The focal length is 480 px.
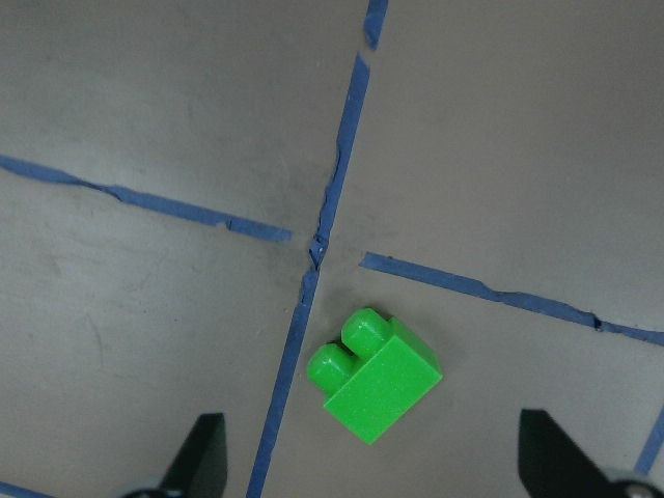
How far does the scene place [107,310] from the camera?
315 millimetres

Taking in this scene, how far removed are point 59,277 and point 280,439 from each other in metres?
0.181

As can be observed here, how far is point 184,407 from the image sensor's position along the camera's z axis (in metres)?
0.326

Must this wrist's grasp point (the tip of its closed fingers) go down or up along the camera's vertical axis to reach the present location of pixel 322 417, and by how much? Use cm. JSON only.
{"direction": "down", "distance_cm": 5.4}

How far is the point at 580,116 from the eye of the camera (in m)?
0.267

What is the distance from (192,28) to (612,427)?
1.157ft

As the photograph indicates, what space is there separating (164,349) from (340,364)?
0.399 ft

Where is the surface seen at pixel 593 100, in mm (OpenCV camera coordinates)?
(141, -81, 264)

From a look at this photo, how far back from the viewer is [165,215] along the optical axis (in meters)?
0.298

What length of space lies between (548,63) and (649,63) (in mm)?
54

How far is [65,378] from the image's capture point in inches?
12.93

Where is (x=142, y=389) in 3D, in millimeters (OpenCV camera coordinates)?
(-133, 98, 325)

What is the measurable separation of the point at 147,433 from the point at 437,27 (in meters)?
0.319

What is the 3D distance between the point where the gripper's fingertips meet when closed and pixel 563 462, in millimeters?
62

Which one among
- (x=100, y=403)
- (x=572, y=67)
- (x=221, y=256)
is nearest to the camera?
(x=572, y=67)

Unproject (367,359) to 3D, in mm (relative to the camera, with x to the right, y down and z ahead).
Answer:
(17, 65, 274)

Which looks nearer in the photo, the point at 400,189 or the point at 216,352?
the point at 400,189

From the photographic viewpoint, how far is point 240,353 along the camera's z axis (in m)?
0.314

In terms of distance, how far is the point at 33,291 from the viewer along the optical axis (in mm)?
316

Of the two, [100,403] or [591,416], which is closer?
[591,416]

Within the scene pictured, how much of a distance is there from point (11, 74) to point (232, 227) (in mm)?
161

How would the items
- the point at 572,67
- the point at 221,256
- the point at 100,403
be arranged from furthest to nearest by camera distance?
1. the point at 100,403
2. the point at 221,256
3. the point at 572,67

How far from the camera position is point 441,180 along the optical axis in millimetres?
280

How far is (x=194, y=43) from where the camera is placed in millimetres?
273

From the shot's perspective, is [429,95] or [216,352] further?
[216,352]

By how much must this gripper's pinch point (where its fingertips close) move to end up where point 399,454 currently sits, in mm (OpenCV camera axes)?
(30, 80, 160)

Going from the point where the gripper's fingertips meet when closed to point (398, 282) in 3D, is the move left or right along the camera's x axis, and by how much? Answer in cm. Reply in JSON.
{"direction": "right", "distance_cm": 2.6}
